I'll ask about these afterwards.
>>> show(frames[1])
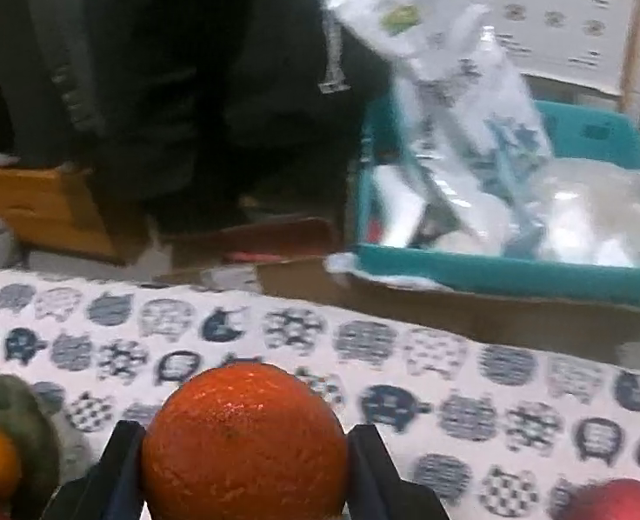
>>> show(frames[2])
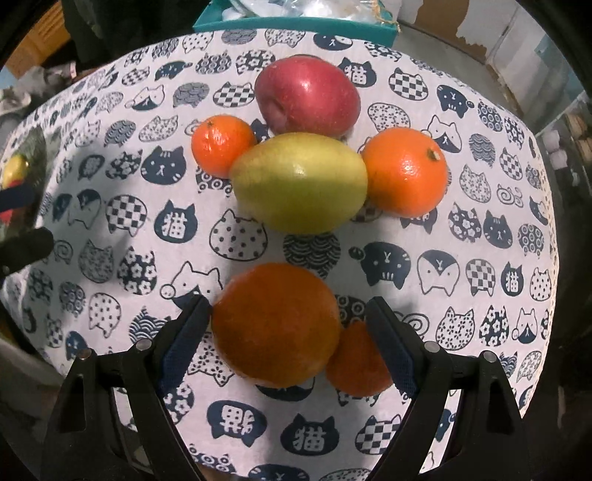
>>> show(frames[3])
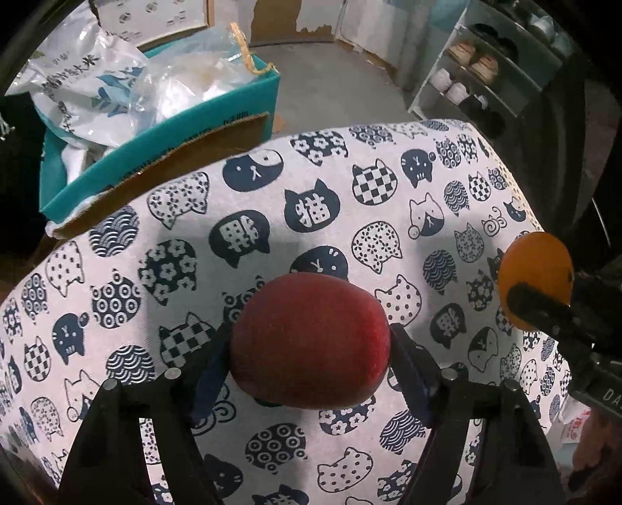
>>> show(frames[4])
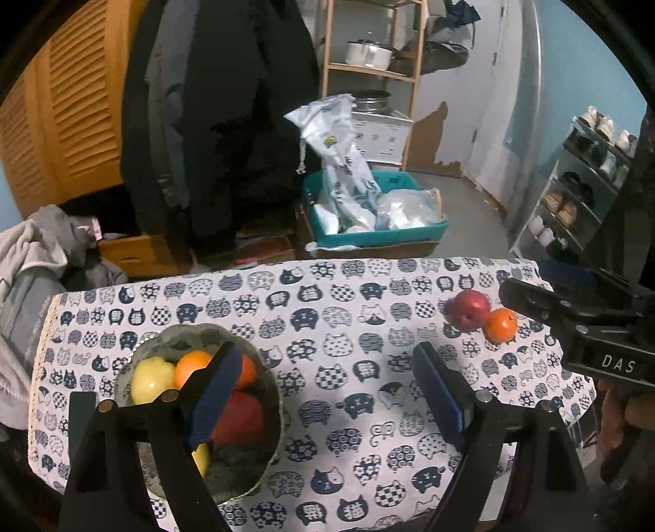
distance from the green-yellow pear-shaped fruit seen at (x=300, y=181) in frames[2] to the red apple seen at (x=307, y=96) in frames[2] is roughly 0.059 meters
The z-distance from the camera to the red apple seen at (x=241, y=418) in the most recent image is 0.224 meters.
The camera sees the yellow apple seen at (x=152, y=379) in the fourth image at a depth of 0.238 meters.
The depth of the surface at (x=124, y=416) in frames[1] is 0.359 meters.
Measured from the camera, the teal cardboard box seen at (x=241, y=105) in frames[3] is 0.244 meters away.
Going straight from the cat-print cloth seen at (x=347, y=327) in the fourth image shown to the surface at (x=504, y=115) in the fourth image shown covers 1.883 meters.
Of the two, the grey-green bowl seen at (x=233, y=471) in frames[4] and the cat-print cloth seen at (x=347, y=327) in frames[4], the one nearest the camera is the grey-green bowl.
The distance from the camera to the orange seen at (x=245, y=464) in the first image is 0.093 meters.
